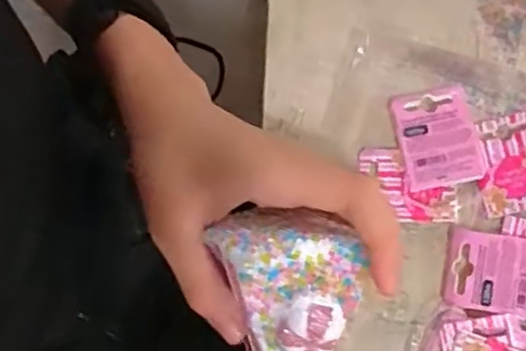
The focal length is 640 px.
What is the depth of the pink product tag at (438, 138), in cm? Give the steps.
Opposite edges: (429, 89), (451, 187)
Real size ~ 6.0 cm
Size in the image = sqrt((451 - 429)**2 + (187 - 89)**2) = 100 px
Distance = focal length * real size / size in the image = 640 * 6.0 / 100 = 38.4 cm
